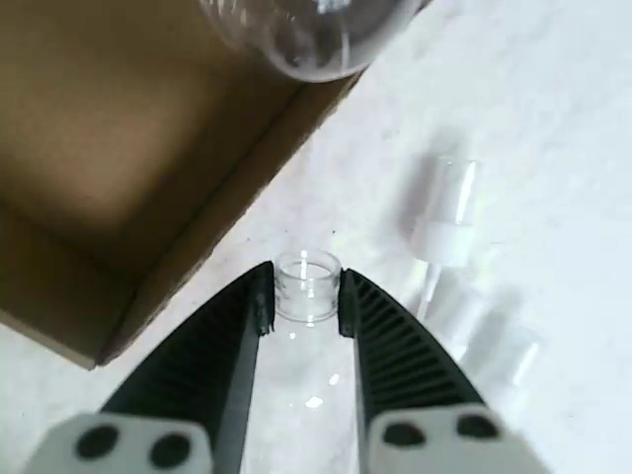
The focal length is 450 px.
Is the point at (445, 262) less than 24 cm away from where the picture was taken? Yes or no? Yes.
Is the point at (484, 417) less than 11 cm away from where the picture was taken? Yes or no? Yes.
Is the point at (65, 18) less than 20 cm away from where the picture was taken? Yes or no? Yes.
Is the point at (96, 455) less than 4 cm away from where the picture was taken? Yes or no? No.
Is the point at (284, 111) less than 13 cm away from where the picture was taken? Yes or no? No.
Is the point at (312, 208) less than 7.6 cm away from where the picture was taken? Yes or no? No.
